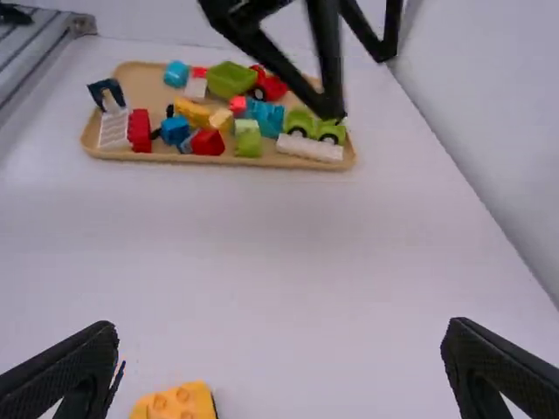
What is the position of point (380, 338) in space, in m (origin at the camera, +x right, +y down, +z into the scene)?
(0.095, 0.119, 0.324)

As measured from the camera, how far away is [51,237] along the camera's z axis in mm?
348

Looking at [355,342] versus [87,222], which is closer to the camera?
[355,342]

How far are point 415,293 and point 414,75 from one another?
0.533 metres

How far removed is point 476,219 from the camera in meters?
0.465

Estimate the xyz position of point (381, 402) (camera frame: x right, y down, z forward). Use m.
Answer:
(0.084, 0.158, 0.284)

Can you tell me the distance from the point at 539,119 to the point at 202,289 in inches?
18.31

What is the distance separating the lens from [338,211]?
1.424ft

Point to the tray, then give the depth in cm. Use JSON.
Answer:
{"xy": [140, 83], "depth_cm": 57.5}

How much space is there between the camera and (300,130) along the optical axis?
0.503m

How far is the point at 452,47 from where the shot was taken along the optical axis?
0.599m

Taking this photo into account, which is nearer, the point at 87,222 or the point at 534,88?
the point at 87,222

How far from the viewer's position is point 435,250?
41.3 cm

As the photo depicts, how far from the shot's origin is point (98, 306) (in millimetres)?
306

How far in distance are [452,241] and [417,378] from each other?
0.635 ft

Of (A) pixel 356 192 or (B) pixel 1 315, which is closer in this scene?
(B) pixel 1 315

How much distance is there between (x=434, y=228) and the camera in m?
0.440

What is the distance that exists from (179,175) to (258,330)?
0.750ft
